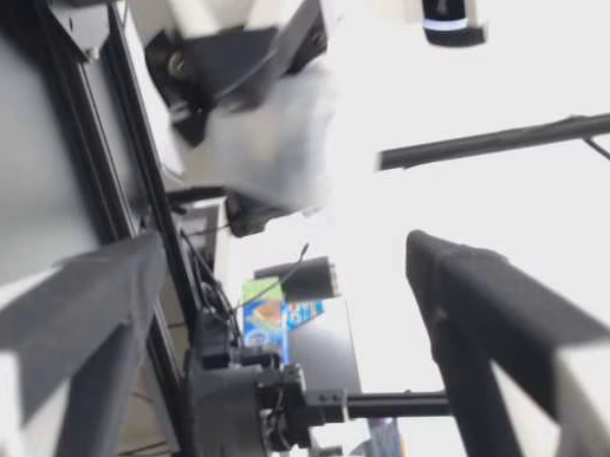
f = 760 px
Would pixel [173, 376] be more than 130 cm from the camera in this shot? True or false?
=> false
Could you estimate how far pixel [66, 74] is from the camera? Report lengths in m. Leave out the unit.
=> 0.567
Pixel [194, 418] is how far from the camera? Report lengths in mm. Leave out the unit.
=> 721
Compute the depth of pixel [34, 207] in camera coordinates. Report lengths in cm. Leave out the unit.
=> 48.5
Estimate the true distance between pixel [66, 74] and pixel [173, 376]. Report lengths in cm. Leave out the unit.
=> 31.6
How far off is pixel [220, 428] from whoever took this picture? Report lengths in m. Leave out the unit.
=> 0.720
